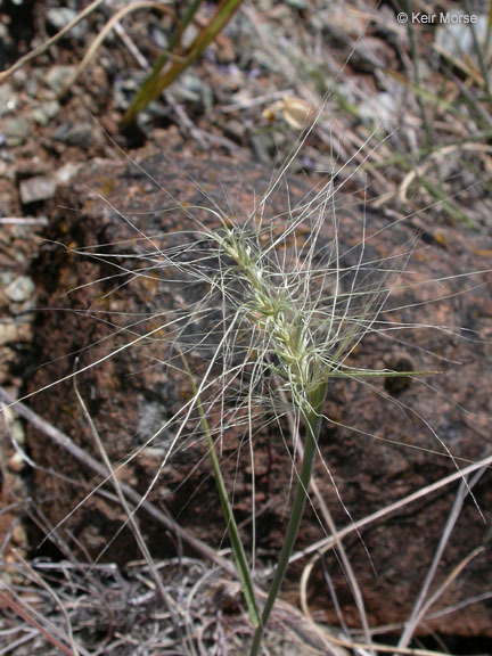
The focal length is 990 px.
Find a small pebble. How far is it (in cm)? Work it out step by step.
Position in the image: (75, 134)
Endpoints: (52, 133), (92, 136)
Apparent size = sqrt((92 - 52)^2 + (136 - 133)^2) = 40 px
Actual size ≈ 1.8 cm
Depth = focal length * actual size / apparent size = 990 * 1.8 / 40 = 44.5 cm
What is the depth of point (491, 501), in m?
0.389
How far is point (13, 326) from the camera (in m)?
0.405
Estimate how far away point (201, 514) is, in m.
0.367
